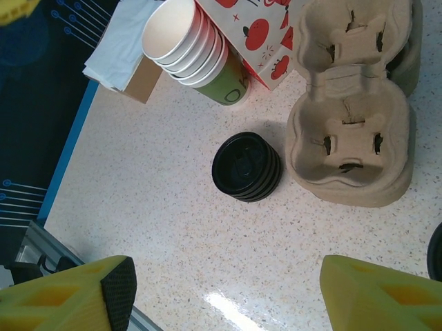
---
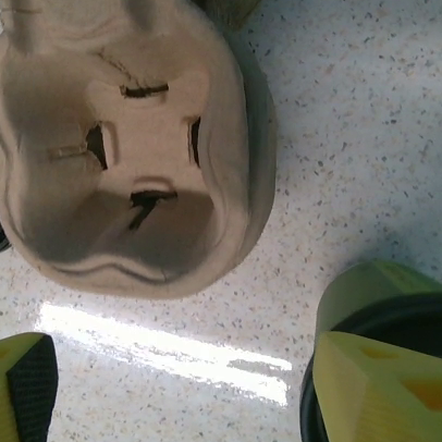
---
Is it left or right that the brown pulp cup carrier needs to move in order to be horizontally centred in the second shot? Right
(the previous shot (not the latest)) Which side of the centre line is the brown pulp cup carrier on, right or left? Right
